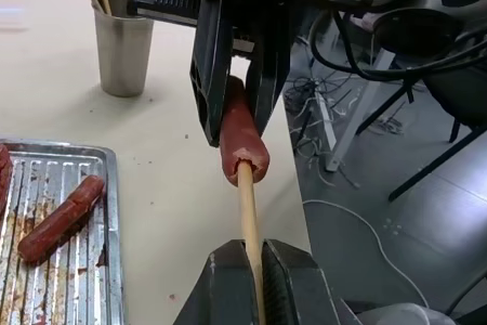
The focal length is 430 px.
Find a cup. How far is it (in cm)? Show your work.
Location: (123, 36)
Endpoints: (97, 46), (149, 46)
Size in pixels = 149 - 97 = 52 px
True size ≈ 5.2 cm
Depth = focal length * true size / size in pixels = 430 * 5.2 / 52 = 43.0 cm
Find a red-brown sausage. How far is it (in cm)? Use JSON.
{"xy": [47, 233], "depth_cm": 28.1}
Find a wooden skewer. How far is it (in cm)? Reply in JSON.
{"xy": [249, 217], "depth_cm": 11.2}
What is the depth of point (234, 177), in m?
0.14
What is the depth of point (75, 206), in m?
0.30
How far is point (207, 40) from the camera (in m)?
0.17
